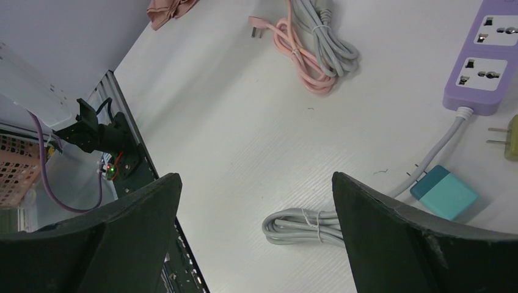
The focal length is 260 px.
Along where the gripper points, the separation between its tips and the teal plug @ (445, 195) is 46 mm.
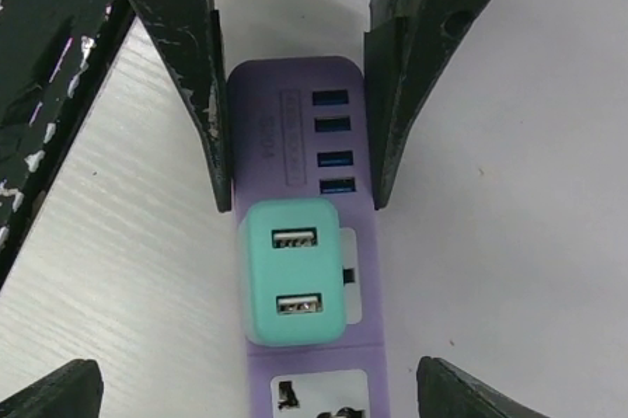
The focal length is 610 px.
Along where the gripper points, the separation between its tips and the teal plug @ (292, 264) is 30 mm.
